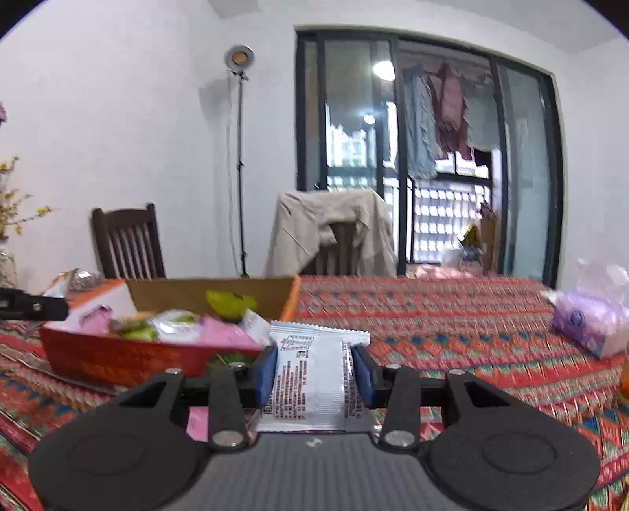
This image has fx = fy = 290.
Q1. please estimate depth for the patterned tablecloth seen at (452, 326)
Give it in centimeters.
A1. The depth of the patterned tablecloth seen at (452, 326) is 40.9 centimeters.

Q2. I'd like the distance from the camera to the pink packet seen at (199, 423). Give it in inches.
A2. Along the camera's viewing axis, the pink packet seen at (199, 423) is 7.9 inches out.

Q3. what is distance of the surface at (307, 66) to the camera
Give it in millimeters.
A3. The distance from the camera to the surface at (307, 66) is 1741 millimeters.

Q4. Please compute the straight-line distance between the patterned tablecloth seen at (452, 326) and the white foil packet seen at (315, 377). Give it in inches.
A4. Measured point to point, the patterned tablecloth seen at (452, 326) and the white foil packet seen at (315, 377) are 14.0 inches apart.

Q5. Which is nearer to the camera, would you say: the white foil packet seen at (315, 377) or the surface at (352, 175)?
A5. In this photo, of the white foil packet seen at (315, 377) and the surface at (352, 175), the one closer to the camera is the white foil packet seen at (315, 377).

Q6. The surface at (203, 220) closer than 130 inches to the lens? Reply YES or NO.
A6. YES

